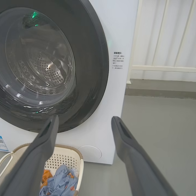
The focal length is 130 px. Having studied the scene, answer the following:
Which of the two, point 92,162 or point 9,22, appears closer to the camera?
point 9,22

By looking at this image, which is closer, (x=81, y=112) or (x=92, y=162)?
(x=81, y=112)

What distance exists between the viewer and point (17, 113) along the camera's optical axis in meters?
0.441

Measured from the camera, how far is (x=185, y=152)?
70.4 centimetres

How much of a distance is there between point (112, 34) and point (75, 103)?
21.3 cm

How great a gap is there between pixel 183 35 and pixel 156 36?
0.190 m

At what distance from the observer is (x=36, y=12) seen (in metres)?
0.338

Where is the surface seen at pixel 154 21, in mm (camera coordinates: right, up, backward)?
(435, 598, -1100)

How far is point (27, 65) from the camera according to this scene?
447 millimetres

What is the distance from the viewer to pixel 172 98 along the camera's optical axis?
3.984 ft

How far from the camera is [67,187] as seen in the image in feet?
1.482

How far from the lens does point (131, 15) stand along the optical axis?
32.1cm

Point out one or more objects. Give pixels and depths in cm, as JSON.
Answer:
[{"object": "door", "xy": [94, 68], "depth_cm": 34.0}]

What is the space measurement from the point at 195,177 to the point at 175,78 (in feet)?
3.264

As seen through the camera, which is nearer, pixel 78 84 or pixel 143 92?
pixel 78 84

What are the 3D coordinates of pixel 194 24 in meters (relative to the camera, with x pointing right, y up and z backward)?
(0.728, 0.560, -1.093)

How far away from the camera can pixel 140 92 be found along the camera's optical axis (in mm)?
1234

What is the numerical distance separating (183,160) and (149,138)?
0.573 ft
